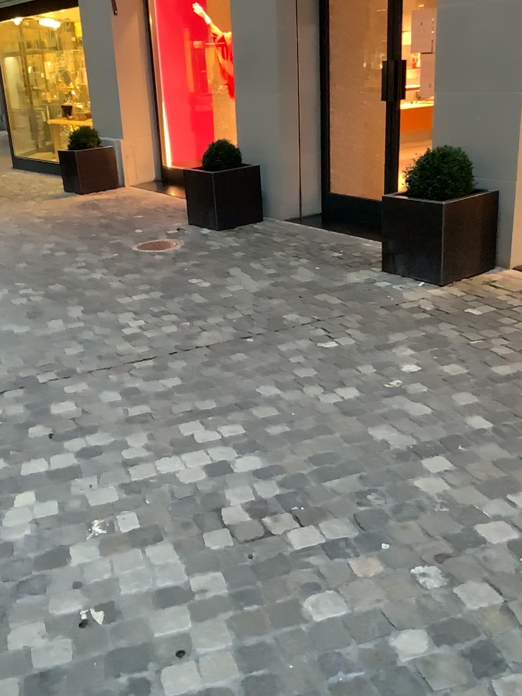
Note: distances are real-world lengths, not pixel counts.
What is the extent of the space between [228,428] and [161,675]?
4.12 feet

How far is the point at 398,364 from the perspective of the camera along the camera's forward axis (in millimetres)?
3441

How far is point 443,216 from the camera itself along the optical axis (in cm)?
452

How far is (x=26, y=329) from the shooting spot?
4213 millimetres

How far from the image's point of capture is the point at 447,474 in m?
2.52

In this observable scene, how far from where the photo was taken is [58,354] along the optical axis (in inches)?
150

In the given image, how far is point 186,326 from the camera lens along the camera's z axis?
13.5ft

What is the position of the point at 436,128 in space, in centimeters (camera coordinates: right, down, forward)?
(116, -145, 494)

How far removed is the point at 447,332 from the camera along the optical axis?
3.80 metres

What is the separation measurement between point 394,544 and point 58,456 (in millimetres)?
1294

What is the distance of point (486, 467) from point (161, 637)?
4.10ft

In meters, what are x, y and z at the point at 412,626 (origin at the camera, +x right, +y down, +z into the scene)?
(0.37, 0.67, 1.85)

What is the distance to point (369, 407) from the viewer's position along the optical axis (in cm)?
304

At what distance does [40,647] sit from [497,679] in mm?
1070

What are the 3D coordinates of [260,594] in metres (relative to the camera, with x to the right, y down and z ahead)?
(0.00, 0.65, 1.99)

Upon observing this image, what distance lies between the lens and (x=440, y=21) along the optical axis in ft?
15.3

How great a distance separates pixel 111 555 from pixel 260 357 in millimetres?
1589

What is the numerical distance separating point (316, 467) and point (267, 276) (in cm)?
248
